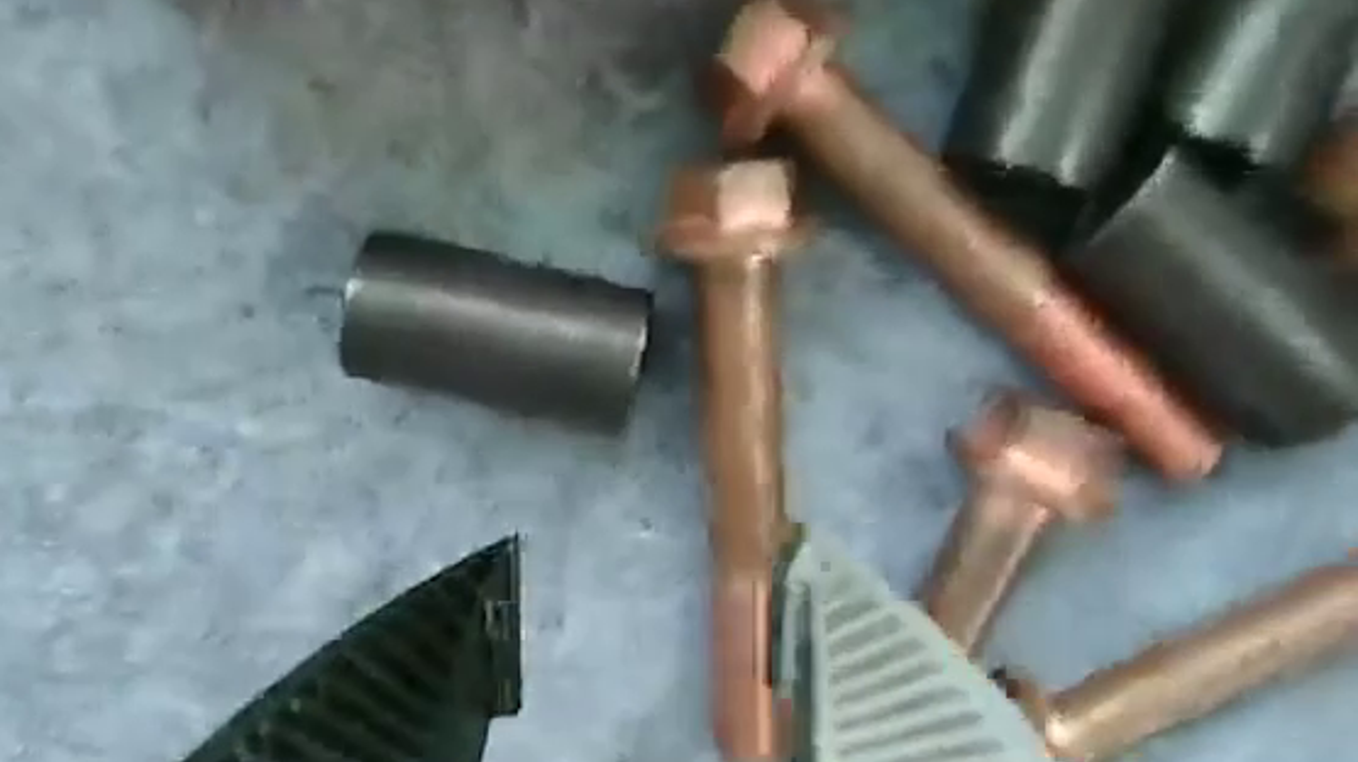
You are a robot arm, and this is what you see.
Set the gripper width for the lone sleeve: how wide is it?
1.6 centimeters
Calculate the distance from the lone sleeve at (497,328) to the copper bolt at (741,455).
3.1 centimeters
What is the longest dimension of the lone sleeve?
3.3 centimeters
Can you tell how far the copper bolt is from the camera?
12.5 centimeters
